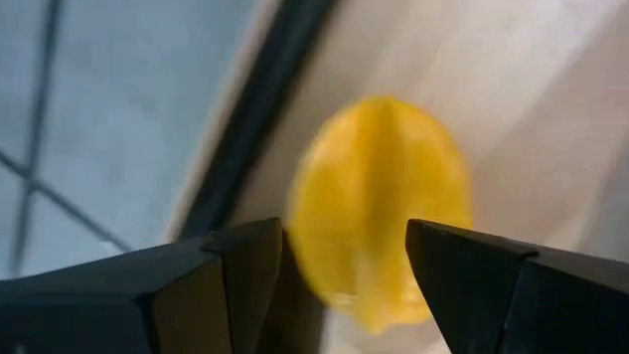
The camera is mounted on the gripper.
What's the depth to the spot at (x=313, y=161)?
11.2 cm.
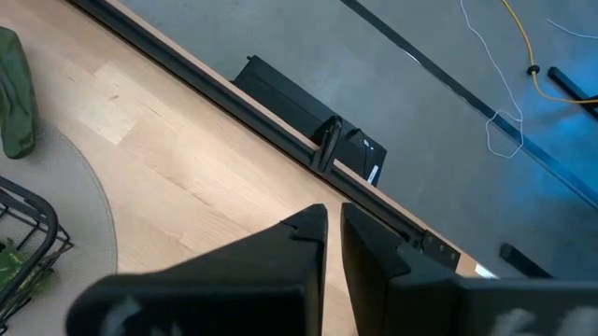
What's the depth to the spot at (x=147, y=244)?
30.6 cm.
